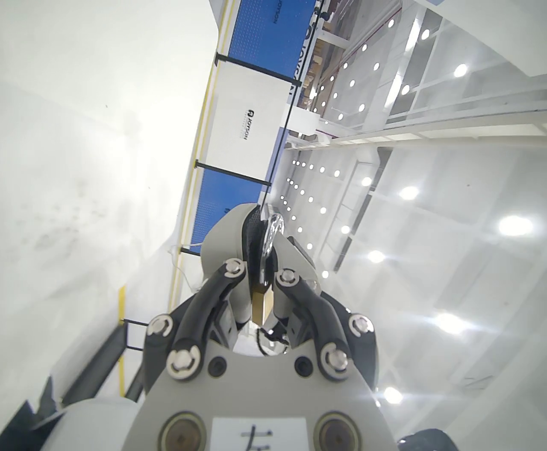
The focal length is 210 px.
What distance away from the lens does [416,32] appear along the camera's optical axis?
3.98m

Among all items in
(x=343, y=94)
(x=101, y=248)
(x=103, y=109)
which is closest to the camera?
(x=103, y=109)

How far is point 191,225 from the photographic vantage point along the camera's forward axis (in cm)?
316.2

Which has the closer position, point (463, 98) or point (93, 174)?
point (93, 174)

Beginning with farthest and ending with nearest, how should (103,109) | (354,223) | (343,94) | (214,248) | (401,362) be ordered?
(343,94), (354,223), (401,362), (103,109), (214,248)

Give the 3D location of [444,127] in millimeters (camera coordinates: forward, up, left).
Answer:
(3290, 1679, -3050)

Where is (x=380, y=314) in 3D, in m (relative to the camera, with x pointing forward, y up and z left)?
(4.158, -1.873, -2.378)

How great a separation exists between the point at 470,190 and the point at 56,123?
474.8 centimetres

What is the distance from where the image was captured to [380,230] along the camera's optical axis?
459.4cm

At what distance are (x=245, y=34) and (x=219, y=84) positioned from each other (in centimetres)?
62.0

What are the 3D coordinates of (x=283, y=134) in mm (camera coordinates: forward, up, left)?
(2722, 1213, -241)

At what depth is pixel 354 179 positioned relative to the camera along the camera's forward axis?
561.2 centimetres

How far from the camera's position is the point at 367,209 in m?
5.03

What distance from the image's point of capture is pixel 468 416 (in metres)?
2.54

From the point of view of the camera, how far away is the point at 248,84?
2.47m

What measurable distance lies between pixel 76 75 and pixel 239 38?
116.70 inches

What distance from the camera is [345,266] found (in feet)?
17.51

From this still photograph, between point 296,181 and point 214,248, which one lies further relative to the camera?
point 296,181

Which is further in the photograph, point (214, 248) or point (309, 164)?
point (309, 164)

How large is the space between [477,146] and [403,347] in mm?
3779

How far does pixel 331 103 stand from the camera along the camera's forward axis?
648.8 cm

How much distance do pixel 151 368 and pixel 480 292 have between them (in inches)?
172.14

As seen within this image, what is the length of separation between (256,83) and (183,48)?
256.1 centimetres
